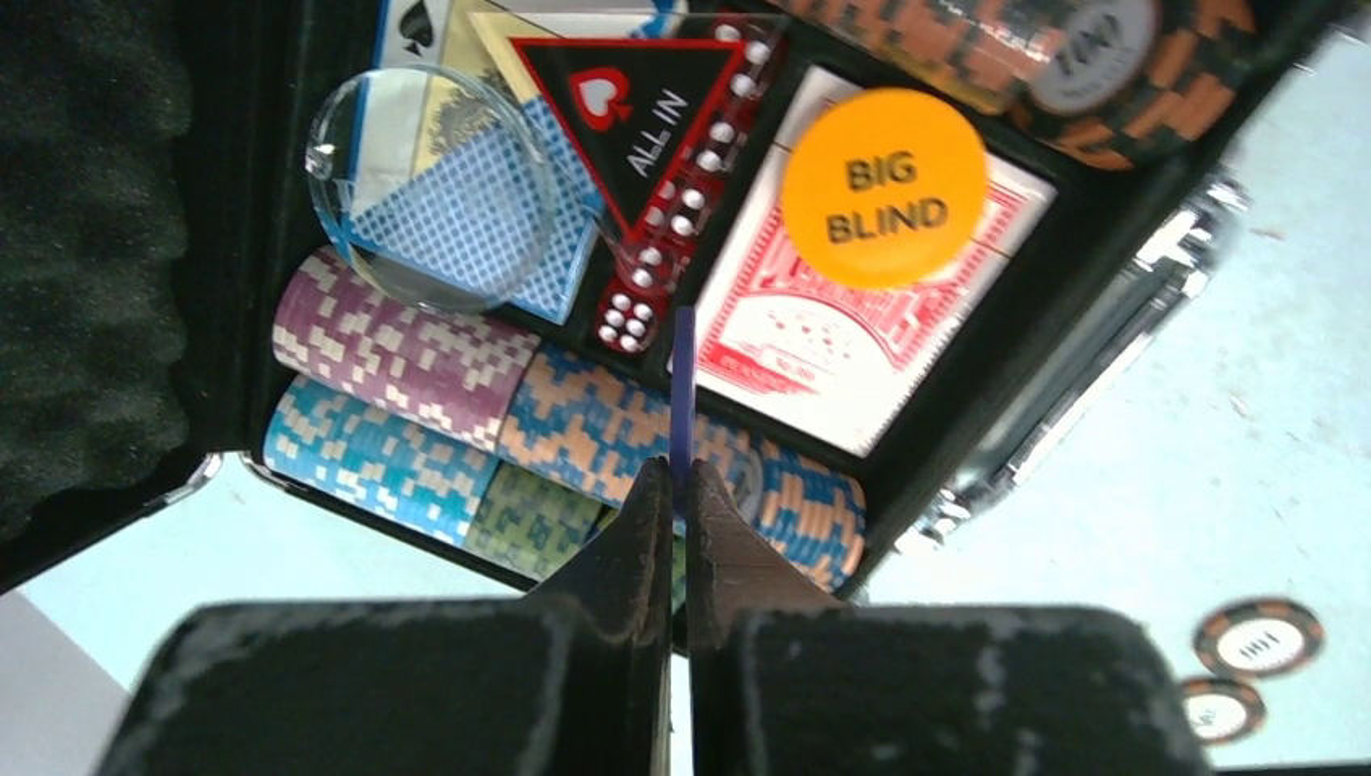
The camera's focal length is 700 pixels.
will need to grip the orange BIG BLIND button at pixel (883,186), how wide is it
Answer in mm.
47 millimeters
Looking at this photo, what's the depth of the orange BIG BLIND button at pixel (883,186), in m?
0.165 meters
